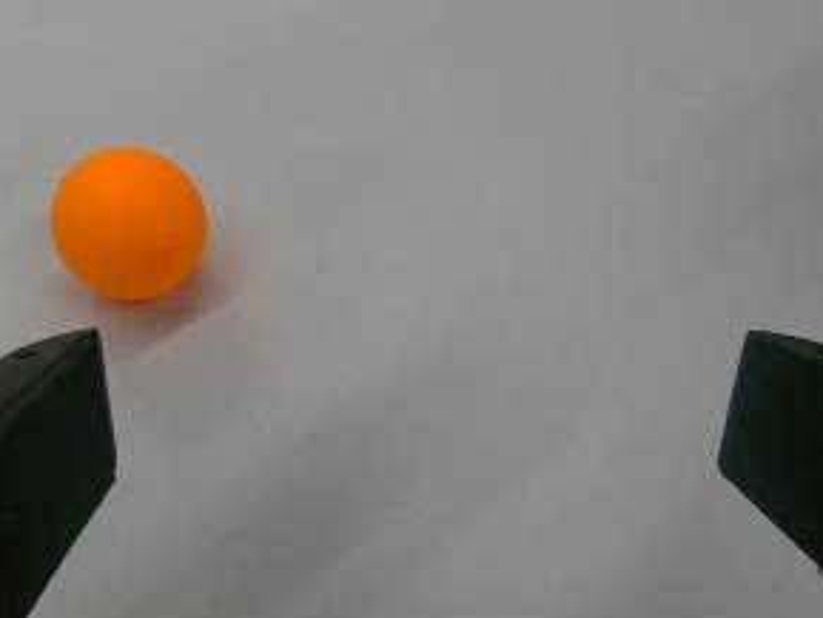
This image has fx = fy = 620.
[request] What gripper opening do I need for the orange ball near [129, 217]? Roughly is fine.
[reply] 4 cm
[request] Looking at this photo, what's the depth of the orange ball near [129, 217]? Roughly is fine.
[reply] 15 cm
